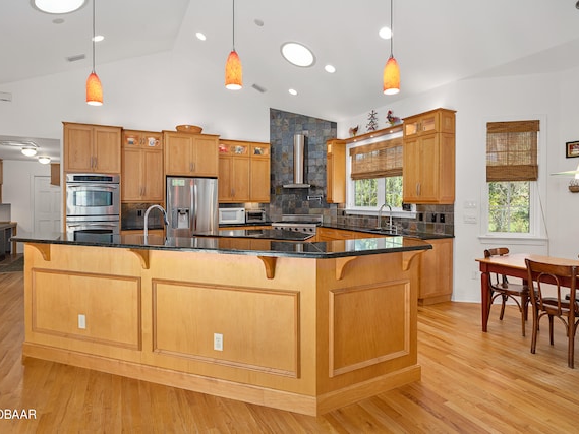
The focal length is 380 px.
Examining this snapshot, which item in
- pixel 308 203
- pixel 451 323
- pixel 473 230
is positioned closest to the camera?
pixel 451 323

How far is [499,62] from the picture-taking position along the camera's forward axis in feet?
14.6

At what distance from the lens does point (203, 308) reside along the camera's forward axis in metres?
2.61

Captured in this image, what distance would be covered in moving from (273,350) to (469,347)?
6.71 feet

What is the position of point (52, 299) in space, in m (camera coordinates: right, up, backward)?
(-1.94, -0.68, -3.09)

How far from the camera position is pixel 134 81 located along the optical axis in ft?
21.1

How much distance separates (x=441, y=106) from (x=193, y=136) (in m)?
3.88

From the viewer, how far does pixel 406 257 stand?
2713 millimetres

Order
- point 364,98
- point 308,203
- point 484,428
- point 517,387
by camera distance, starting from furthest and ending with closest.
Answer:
point 308,203, point 364,98, point 517,387, point 484,428

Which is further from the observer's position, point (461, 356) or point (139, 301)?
point (461, 356)

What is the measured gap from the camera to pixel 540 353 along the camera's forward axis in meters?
3.38

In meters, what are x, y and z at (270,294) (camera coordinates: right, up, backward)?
(-0.12, -0.50, -2.45)

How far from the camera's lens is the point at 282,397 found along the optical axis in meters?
2.41

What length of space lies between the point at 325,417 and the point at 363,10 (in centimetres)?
392

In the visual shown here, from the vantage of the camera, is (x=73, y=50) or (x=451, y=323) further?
(x=73, y=50)

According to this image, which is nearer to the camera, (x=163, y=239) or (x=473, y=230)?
(x=163, y=239)

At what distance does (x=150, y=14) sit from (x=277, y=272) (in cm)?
423

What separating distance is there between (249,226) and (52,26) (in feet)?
13.6

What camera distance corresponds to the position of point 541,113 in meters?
4.76

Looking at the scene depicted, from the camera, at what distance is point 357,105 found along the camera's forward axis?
642 cm

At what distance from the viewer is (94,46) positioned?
5233 millimetres

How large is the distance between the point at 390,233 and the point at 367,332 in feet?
9.70

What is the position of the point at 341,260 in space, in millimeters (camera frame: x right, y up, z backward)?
(322, -273, -2396)
